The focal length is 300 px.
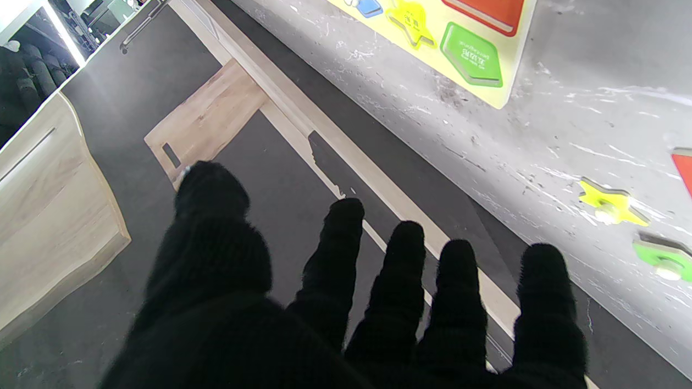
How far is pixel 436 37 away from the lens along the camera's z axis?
19.1cm

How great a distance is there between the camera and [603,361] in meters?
0.372

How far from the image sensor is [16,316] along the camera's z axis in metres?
0.591

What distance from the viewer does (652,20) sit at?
0.316 ft

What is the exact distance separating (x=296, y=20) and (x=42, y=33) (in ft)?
11.213

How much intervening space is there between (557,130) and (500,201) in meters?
0.166

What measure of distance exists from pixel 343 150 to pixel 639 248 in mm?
378

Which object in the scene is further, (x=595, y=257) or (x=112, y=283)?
(x=112, y=283)

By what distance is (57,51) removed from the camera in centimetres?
253.2

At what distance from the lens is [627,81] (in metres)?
0.119

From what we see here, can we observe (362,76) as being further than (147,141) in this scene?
No

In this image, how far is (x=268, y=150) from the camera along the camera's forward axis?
577 millimetres

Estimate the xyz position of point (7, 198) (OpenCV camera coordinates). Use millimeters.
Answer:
(-776, 10, 686)

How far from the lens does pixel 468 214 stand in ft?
1.468

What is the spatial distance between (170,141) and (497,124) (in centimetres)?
62.8

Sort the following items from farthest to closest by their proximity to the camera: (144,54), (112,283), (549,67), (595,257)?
1. (144,54)
2. (112,283)
3. (595,257)
4. (549,67)

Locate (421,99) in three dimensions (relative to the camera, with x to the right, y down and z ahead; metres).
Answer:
(0.071, -0.090, 0.280)
